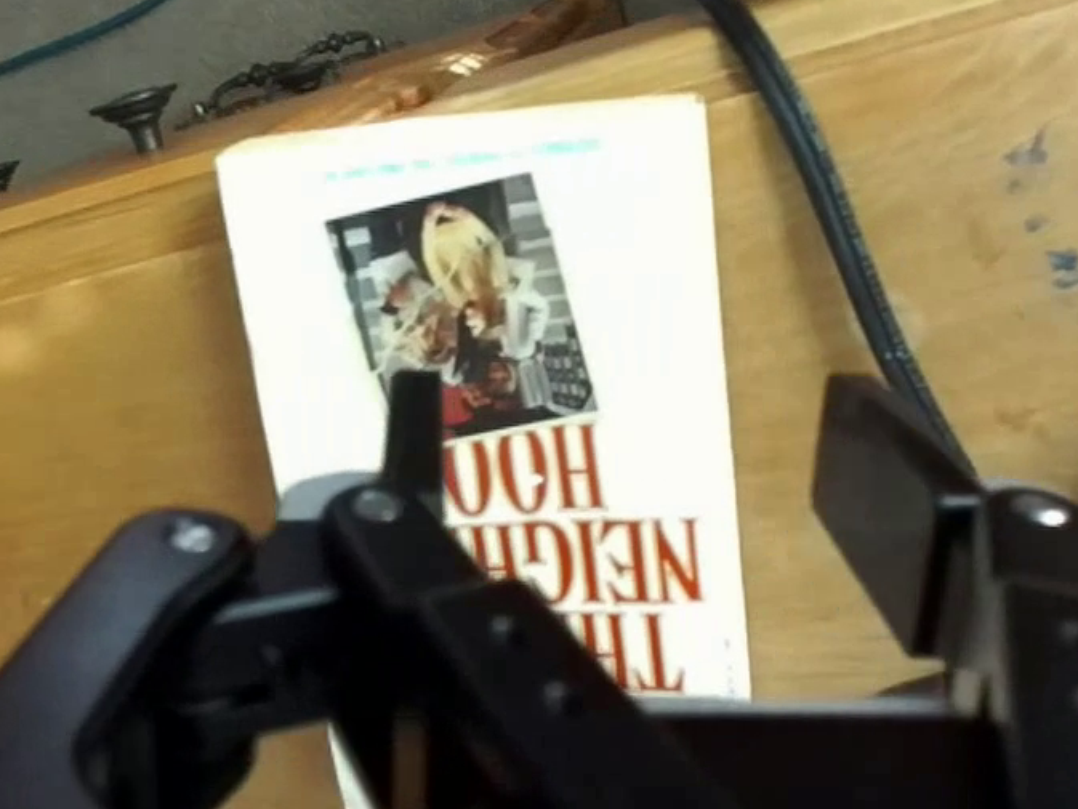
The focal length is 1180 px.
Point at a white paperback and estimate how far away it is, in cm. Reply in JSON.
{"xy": [478, 250], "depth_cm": 25.5}
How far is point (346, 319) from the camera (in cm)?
26.7
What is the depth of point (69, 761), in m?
0.087
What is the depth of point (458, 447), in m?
0.272
